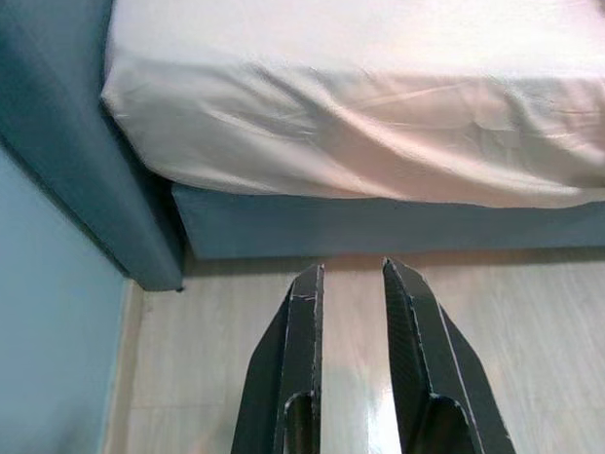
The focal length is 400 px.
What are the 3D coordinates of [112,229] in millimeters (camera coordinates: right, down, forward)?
(-243, 3, 508)

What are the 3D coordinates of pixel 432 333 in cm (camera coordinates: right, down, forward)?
(2.5, 2.1, 7.7)

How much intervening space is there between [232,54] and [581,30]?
375 millimetres

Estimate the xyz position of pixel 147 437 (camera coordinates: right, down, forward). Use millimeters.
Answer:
(-245, 334, 629)

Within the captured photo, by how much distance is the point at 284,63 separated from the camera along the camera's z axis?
36.9cm

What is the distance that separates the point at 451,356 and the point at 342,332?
26.55 inches

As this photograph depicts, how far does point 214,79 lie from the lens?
368 mm

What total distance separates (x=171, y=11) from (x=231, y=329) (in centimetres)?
51.9

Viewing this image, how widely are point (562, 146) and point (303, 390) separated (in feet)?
1.484

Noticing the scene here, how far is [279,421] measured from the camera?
0.065 m

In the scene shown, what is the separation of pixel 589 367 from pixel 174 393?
72.7 cm

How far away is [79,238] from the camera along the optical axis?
531mm

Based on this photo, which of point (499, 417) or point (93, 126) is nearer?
point (499, 417)

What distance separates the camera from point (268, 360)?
7.7 cm

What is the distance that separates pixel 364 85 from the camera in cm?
37.1

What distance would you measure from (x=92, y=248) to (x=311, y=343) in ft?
1.900

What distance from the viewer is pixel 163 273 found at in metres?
0.681

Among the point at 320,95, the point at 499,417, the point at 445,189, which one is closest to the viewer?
the point at 499,417

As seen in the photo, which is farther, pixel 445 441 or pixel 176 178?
pixel 176 178

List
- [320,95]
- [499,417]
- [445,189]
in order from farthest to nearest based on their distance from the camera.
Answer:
[445,189], [320,95], [499,417]

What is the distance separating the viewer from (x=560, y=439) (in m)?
0.634

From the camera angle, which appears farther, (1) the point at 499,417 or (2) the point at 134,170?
(2) the point at 134,170

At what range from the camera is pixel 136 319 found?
0.718 meters
